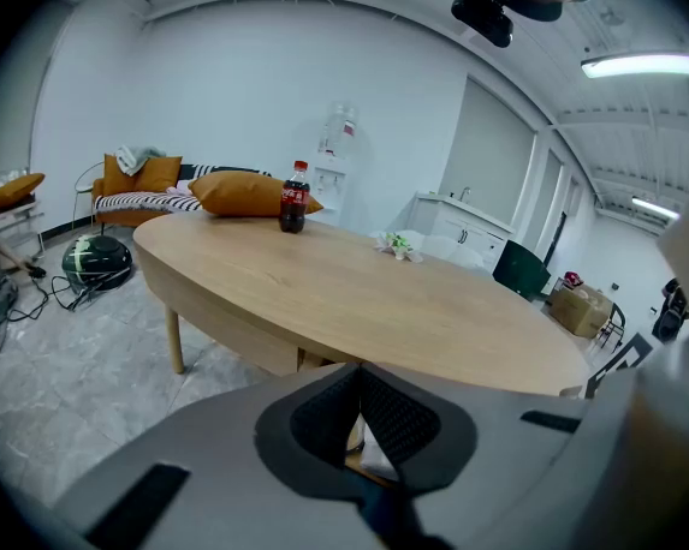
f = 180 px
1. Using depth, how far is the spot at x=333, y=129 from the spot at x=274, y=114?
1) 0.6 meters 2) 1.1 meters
1
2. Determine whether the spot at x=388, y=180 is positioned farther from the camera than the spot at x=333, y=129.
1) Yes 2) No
1
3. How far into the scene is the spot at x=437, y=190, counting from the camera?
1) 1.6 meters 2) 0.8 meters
1
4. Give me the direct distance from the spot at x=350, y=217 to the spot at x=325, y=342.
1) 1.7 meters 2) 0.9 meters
1
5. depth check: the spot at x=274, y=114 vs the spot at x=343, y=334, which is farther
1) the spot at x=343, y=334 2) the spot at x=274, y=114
2
